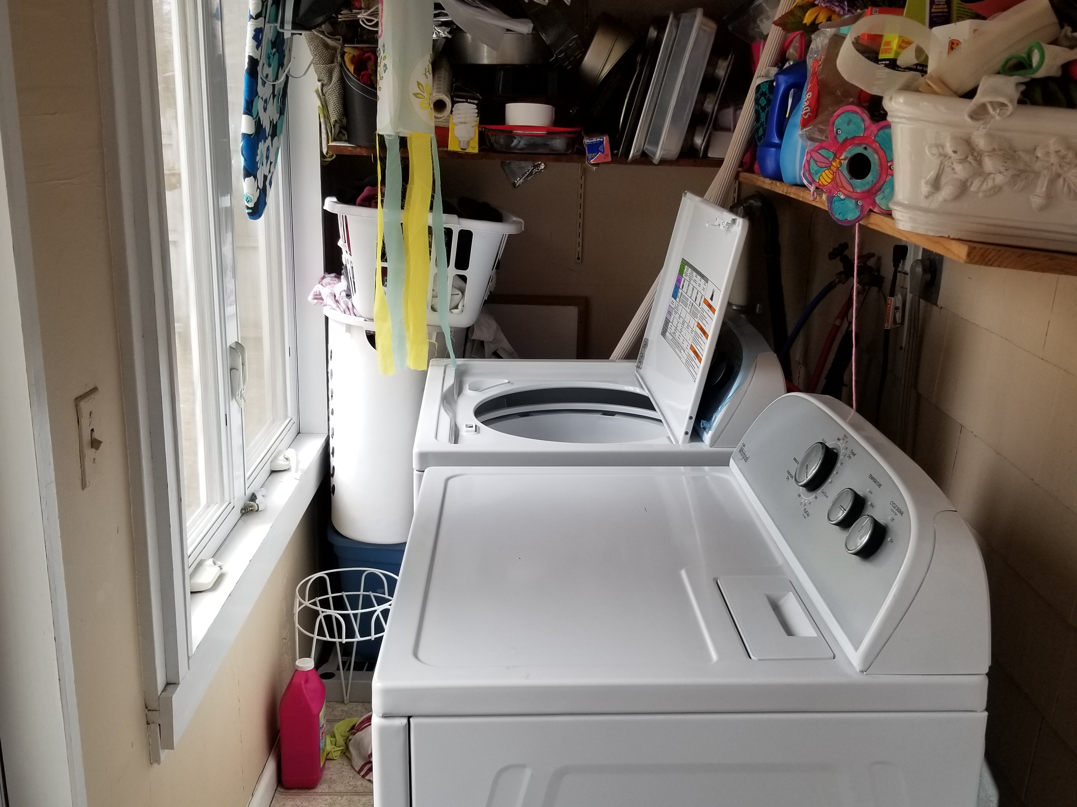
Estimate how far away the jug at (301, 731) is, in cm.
249.5
